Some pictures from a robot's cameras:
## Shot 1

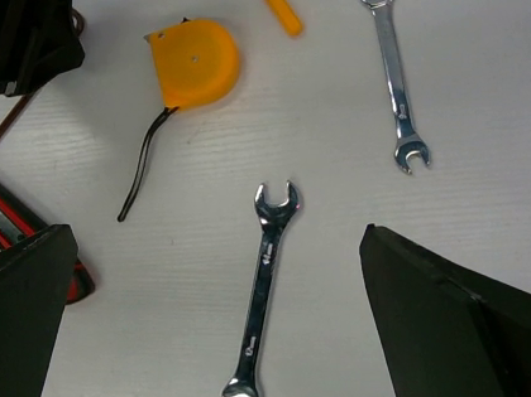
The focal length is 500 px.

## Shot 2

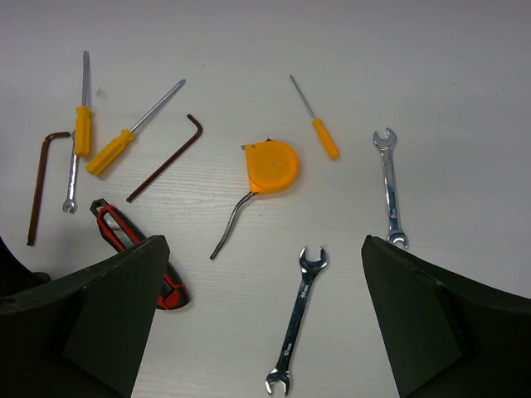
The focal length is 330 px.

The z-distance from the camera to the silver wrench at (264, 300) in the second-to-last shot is three hundred fifteen millimetres.
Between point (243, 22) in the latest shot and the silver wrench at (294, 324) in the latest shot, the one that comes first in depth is the silver wrench at (294, 324) in the latest shot.
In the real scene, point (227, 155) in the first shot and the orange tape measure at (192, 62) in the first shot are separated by sixty-six millimetres, point to point.
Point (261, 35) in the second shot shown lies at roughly four hundred seventeen millimetres from the camera.
